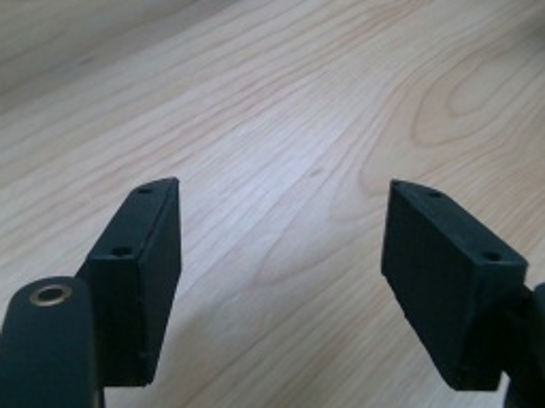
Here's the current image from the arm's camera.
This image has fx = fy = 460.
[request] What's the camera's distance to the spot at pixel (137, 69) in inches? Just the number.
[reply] 6.7
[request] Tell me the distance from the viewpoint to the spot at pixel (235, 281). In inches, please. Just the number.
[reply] 5.1
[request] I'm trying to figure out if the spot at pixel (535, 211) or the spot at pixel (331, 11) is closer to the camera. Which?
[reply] spot at pixel (535, 211)
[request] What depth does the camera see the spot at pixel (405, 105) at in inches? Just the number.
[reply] 6.8
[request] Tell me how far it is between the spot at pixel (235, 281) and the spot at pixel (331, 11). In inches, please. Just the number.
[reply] 5.3
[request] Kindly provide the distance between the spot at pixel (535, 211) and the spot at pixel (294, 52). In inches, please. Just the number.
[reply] 4.0
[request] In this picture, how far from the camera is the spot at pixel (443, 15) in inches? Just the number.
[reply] 8.2
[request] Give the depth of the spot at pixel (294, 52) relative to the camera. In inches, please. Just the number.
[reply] 7.3
